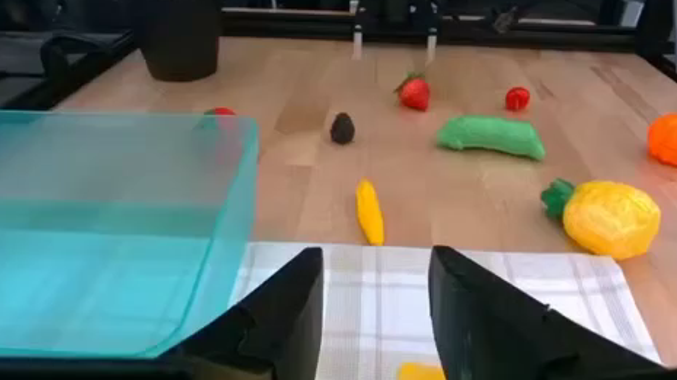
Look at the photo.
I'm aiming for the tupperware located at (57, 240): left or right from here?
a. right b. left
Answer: b.
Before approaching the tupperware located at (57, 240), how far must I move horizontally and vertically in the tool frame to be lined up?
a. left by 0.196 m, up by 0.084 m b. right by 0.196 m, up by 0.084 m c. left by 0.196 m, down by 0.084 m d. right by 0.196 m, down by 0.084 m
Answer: c.
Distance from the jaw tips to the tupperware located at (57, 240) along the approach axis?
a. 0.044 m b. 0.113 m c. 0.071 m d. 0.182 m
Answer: d.
